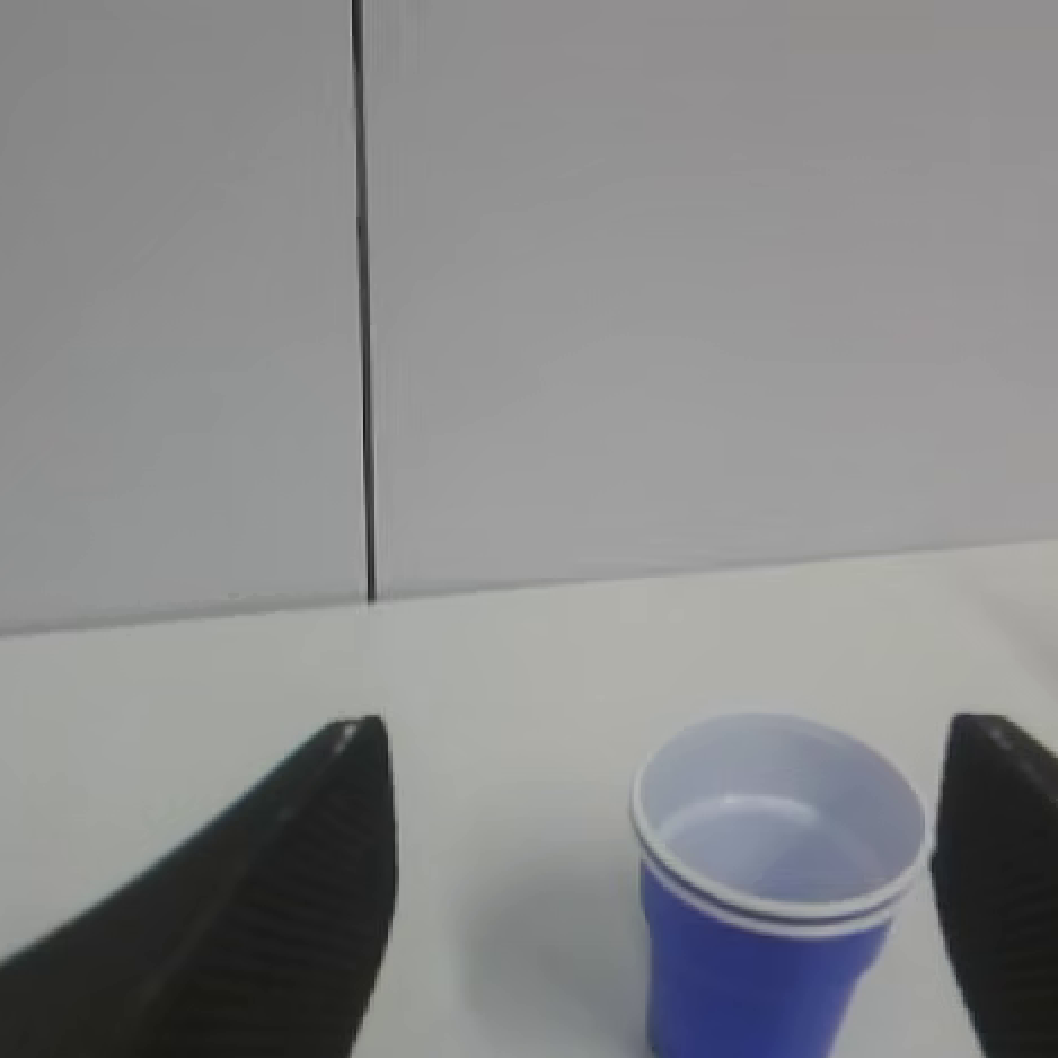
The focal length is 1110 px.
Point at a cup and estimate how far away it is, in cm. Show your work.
Location: (772, 921)
Opposite edges: (641, 897), (901, 897)
Size in pixels = 901 - 641 = 260 px
Actual size ~ 6.0 cm
Depth = focal length * actual size / size in pixels = 1110 * 6.0 / 260 = 25.6 cm
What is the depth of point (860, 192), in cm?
47.5
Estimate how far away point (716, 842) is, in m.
0.29
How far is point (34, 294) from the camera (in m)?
0.39
